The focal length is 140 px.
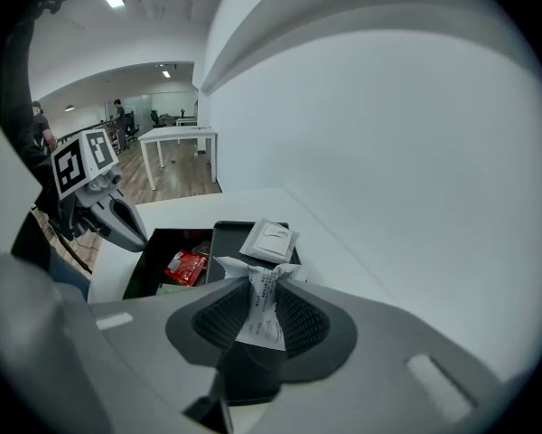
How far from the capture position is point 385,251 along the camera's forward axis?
26.1 centimetres

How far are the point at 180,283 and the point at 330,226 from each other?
39.9cm

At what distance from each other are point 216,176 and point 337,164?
6.635 ft

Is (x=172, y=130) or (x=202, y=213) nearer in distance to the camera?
(x=202, y=213)

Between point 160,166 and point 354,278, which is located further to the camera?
point 160,166

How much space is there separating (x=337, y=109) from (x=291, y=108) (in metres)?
0.21

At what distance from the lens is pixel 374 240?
28.3cm

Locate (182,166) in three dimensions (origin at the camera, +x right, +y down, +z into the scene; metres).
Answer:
(-1.709, -0.968, 2.262)

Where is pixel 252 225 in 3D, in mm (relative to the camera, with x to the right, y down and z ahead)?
(-33, 15, 240)

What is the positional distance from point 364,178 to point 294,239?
0.748ft

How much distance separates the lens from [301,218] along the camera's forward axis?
417 mm

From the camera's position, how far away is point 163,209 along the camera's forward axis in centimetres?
33.0

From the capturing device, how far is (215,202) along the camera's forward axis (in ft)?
1.31

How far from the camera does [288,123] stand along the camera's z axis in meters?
0.46

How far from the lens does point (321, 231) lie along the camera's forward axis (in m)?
0.38

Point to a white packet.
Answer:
(266, 319)

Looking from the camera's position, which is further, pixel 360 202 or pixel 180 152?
pixel 180 152

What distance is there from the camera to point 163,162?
7.572 ft
